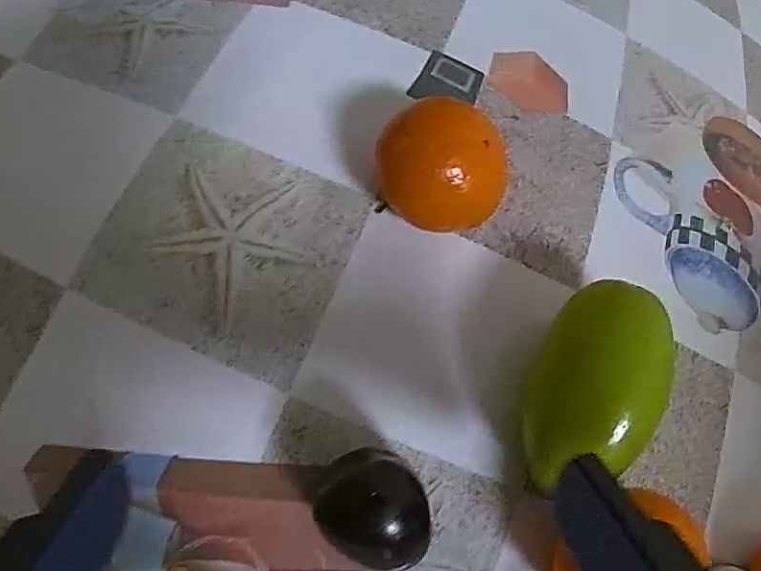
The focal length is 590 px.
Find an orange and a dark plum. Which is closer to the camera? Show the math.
Orange: pixel (441, 175), depth ≈ 14.2 cm
Dark plum: pixel (372, 511), depth ≈ 11.4 cm
Compare the depths: 11.4 < 14.2
Closer: dark plum
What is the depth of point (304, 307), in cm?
15.4
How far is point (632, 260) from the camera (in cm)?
17.3
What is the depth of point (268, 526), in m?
0.134
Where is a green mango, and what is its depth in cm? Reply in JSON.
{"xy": [600, 391], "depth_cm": 12.4}
